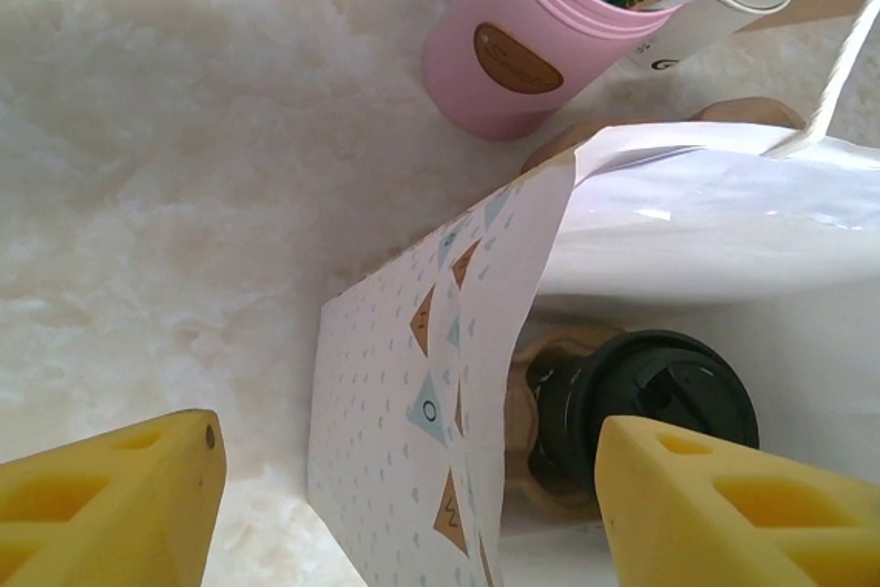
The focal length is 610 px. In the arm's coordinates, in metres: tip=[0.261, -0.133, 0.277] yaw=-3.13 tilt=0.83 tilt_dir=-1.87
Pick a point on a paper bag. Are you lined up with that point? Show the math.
Paper bag: pixel (726, 232)
Spot straight below the gripper: (255, 430)
Offset right in the image ≈ 0.134 m
Offset up in the image ≈ 0.065 m
Image right, in the arm's axes = (cos(yaw), sin(yaw)) = (cos(-3.13), sin(-3.13)) = (-1.000, -0.012)
Image up, in the arm's axes = (-sin(yaw), cos(yaw)) = (0.012, -1.000)
Move = offset right × image right + offset up × image up = 0.134 × (-1.000, -0.012) + 0.065 × (0.012, -1.000) = (-0.133, -0.067) m
Target = tip + move = (0.261, -0.133) + (-0.133, -0.067) = (0.128, -0.200) m
Distance to move = √((-0.133)² + (-0.067)²) = 0.149 m
Lined up (within 0.02 m)? 0.149 ≥ 0.02, so no
